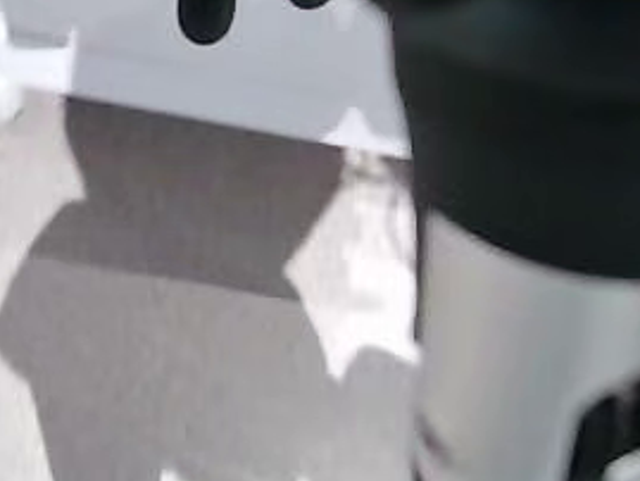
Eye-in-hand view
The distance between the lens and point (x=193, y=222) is 0.661 m.
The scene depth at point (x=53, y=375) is 0.576 m.
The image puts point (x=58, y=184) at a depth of 0.640 m.
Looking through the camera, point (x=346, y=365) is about 0.647 m away.
